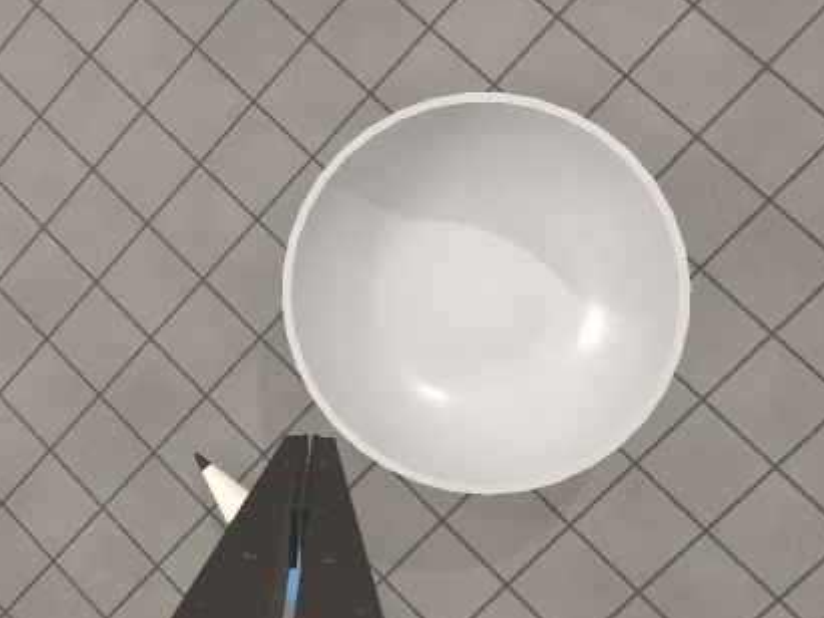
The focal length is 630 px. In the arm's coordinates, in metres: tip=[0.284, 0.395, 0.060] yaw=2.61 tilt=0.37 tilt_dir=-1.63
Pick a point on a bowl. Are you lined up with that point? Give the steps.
Bowl: pixel (486, 293)
Spot straight below the gripper: (356, 402)
Offset right in the image ≈ 0.043 m
Offset up in the image ≈ 0.039 m
Image right, in the arm's axes = (cos(yaw), sin(yaw)) = (cos(2.61), sin(2.61)) = (-0.862, 0.507)
Image up, in the arm's axes = (-sin(yaw), cos(yaw)) = (-0.507, -0.862)
Move = offset right × image right + offset up × image up = 0.043 × (-0.862, 0.507) + 0.039 × (-0.507, -0.862) = (-0.057, -0.012) m
New position = tip + move = (0.284, 0.395) + (-0.057, -0.012) = (0.227, 0.383) m
Distance to move = √((-0.057)² + (-0.012)²) = 0.058 m
Lined up (within 0.02 m)? 0.058 ≥ 0.02, so no
